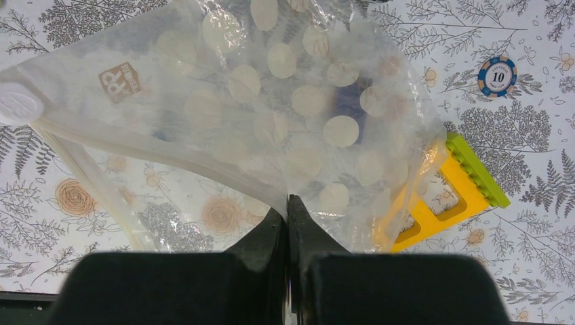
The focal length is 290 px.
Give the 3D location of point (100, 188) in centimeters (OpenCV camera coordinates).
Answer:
(-19.6, 2.3, 29.9)

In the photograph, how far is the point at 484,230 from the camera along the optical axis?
33.6cm

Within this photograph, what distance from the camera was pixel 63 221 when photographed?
0.299 metres

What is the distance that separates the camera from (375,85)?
0.291 m

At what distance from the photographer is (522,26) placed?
11.35 inches

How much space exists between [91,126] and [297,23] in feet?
0.718

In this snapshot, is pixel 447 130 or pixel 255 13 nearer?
pixel 255 13

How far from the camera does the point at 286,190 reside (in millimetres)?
307

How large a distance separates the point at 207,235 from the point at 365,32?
0.263 m

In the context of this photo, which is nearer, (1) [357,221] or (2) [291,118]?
(2) [291,118]

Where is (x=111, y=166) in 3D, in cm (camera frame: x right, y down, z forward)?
(-18.2, 0.0, 29.7)

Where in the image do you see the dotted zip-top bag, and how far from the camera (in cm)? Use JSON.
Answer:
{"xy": [271, 101], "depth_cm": 28.8}

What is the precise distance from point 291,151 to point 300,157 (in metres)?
0.011

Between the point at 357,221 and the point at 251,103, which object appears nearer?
the point at 251,103

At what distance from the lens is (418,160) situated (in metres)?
0.307

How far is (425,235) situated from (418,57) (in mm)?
185

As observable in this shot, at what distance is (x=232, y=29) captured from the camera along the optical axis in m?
0.268

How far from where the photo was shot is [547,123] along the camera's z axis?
1.024ft
